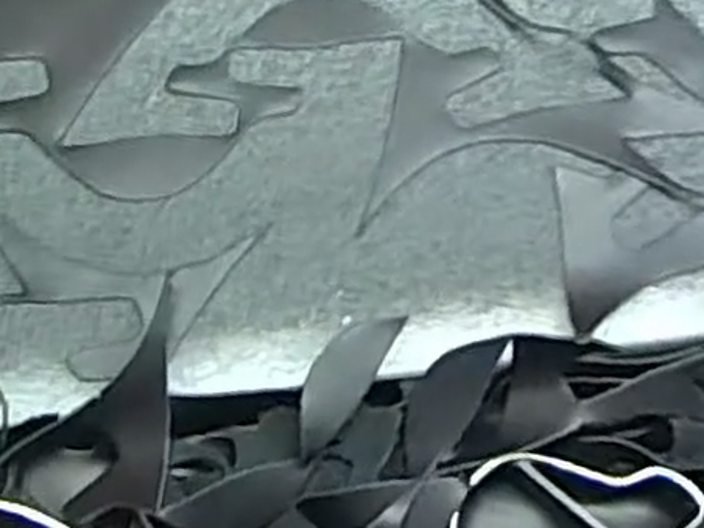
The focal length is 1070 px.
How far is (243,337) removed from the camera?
51.5cm

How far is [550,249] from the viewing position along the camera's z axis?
54.3cm

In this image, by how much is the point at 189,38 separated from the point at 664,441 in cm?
31.1

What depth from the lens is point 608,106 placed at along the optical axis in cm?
56.9

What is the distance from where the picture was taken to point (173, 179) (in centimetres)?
53.3

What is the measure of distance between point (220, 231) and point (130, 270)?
0.160 ft

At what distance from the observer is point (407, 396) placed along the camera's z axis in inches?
20.67

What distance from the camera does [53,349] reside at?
49.8 cm

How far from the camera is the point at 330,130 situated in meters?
0.550

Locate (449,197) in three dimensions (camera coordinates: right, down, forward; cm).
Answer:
(4.6, -3.3, 54.7)

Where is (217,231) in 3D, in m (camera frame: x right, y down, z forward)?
(-0.069, -0.016, 0.526)

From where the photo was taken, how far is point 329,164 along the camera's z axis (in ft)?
1.786

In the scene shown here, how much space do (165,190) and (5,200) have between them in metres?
0.080

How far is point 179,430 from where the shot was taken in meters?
0.501

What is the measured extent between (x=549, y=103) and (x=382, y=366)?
16.5 centimetres

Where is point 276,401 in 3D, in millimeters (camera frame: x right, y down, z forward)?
(-38, 67, 512)
